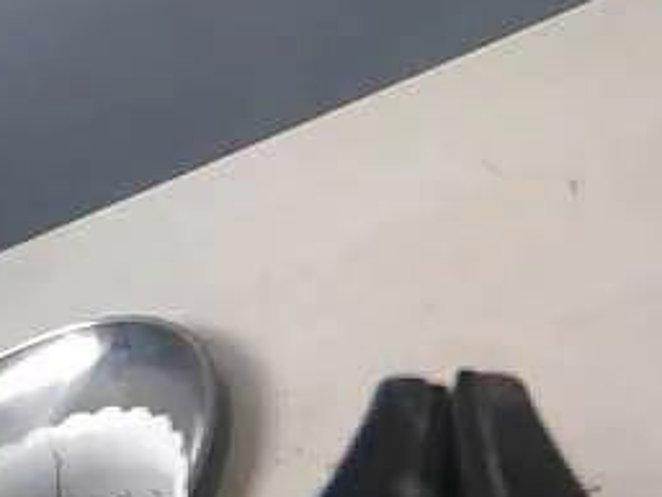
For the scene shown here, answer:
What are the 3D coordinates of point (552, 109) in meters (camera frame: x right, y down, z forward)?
(0.105, -0.066, 0.595)

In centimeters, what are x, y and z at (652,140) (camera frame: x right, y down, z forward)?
(13.7, -4.6, 53.0)

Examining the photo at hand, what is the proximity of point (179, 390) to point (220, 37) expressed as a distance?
442 millimetres

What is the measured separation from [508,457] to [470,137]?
0.523 meters

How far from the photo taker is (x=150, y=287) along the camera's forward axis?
660 mm

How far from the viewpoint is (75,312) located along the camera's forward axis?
68.4 cm

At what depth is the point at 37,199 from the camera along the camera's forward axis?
1.047 m

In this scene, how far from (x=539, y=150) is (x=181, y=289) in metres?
0.193

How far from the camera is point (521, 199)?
0.544 m

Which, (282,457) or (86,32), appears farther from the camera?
(86,32)

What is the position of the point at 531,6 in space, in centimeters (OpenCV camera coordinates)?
(14.4, -17.4, 89.4)

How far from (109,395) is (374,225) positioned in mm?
140

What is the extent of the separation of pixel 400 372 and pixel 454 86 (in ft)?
0.748

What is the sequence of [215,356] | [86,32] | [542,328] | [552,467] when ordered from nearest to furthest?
[552,467], [542,328], [215,356], [86,32]

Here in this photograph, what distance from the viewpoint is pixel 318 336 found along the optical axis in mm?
543

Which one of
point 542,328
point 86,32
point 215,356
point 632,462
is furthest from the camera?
point 86,32

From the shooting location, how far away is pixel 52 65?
0.968 metres

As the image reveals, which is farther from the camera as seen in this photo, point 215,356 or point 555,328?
point 215,356

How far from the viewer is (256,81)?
95.9 cm

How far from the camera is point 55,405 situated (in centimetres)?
60.8

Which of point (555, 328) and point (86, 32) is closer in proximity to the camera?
point (555, 328)

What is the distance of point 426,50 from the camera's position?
926mm

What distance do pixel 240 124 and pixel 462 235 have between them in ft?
1.529
